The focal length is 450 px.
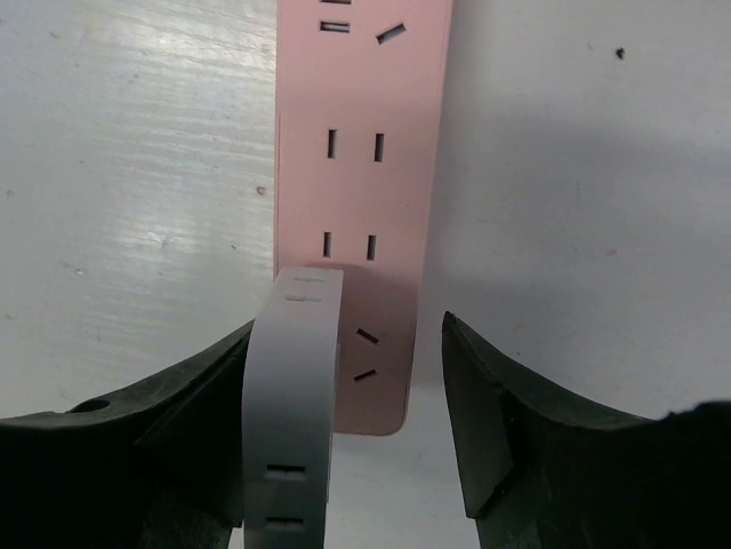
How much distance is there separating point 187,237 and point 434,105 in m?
0.097

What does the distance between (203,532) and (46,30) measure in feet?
0.502

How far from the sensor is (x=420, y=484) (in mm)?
190

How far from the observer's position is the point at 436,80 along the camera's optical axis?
0.383 ft

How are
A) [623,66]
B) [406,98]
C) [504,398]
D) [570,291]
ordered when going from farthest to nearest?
1. [570,291]
2. [623,66]
3. [406,98]
4. [504,398]

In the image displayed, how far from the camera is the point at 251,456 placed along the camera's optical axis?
0.087 metres

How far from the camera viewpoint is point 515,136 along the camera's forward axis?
14.6 cm

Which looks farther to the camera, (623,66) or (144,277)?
(144,277)

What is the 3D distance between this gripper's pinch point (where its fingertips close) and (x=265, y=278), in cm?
4.0

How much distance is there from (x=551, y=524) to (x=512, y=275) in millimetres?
107

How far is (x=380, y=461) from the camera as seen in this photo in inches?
7.34

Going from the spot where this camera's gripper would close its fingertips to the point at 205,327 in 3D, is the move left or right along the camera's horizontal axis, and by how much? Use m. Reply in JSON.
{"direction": "left", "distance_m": 0.059}

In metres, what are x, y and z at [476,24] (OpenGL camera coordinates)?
(0.031, 0.075, -0.136)

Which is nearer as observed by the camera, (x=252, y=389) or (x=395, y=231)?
(x=252, y=389)

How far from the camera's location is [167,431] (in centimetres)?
7.2

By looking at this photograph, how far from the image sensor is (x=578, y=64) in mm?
139

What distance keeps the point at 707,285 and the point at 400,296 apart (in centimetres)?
11.6

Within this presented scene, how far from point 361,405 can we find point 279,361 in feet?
0.207

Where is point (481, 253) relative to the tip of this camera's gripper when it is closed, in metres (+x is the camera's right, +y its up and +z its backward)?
(0.043, 0.025, -0.009)

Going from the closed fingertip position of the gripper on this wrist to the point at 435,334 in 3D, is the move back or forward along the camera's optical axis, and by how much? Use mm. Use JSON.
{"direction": "forward", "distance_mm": 19}

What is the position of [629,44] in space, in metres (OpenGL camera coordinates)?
(0.079, 0.070, -0.137)

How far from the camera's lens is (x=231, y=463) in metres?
0.103

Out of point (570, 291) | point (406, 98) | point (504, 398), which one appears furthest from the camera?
point (570, 291)

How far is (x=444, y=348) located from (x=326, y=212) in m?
0.056

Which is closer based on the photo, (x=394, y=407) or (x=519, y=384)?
(x=519, y=384)

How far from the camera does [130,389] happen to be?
3.44 inches

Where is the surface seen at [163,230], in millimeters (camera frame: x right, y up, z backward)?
(-74, 15, -158)
